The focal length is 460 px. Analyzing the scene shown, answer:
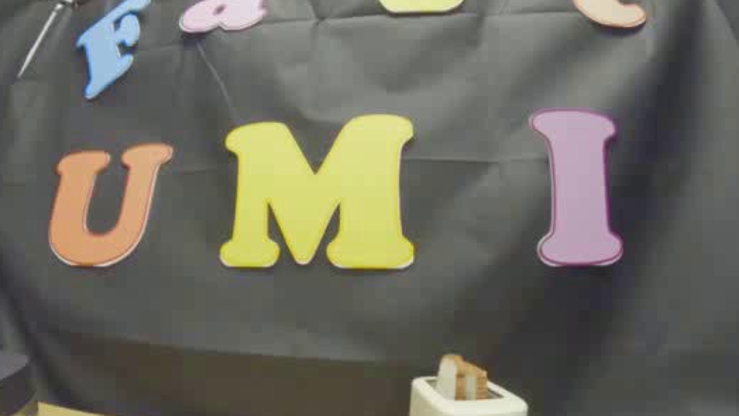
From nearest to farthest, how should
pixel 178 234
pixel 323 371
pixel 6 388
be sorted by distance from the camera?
pixel 6 388 → pixel 323 371 → pixel 178 234

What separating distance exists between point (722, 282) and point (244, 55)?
105.5 centimetres

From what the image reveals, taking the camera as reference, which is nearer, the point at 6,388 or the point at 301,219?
the point at 6,388

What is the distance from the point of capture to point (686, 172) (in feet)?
2.318

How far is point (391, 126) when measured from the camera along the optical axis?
82.7 cm

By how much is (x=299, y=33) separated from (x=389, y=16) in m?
0.193

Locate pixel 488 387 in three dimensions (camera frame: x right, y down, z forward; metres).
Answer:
(0.176, 0.279, 0.599)

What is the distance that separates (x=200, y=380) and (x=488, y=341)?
0.521 metres

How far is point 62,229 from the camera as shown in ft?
2.854

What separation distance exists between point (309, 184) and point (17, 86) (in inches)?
39.10

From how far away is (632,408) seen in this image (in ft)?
2.095

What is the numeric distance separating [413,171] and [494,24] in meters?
0.416

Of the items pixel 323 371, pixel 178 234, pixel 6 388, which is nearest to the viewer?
pixel 6 388

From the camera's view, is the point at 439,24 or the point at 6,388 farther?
the point at 439,24

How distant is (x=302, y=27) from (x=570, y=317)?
0.840 m

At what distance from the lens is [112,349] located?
78.4cm

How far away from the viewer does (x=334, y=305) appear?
753mm

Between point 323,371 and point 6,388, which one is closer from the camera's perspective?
point 6,388

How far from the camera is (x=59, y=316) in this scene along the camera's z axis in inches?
31.79

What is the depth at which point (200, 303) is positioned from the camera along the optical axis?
0.785 meters

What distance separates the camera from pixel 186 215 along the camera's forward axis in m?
0.848

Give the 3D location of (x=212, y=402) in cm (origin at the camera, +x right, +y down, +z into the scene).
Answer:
(-29.0, 39.5, 74.4)

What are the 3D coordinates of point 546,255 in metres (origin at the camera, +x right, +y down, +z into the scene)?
(0.282, 0.073, 0.701)
